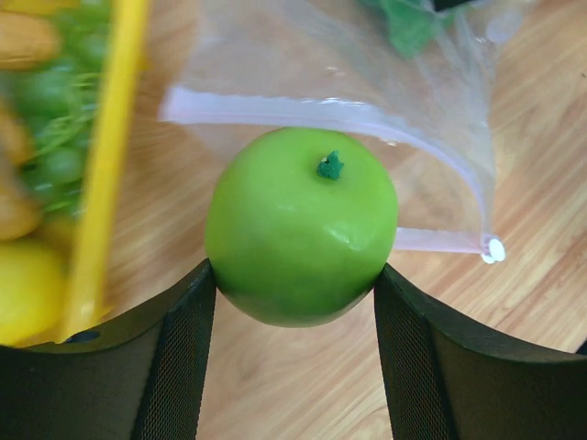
The real-world width of the round green fruit seen at (x=303, y=220) is close to 66 mm.
In this image, the depth of the round green fruit seen at (x=303, y=220) is roughly 112 mm.
